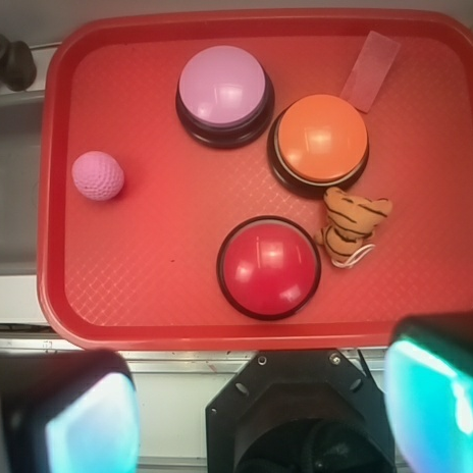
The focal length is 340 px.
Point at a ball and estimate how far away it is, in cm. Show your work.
Pixel: (98, 174)
Edges: (71, 176), (123, 176)
Size in pixels = 123 - 71 = 52 px
Physical size ≈ 4.0 cm
Depth = focal length × physical size / size in pixels = 340 × 4.0 / 52 = 26.2 cm
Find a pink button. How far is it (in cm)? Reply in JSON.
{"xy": [222, 95], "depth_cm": 26.8}
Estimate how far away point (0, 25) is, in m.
0.279
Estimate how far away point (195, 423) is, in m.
0.285
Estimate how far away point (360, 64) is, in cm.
29.5
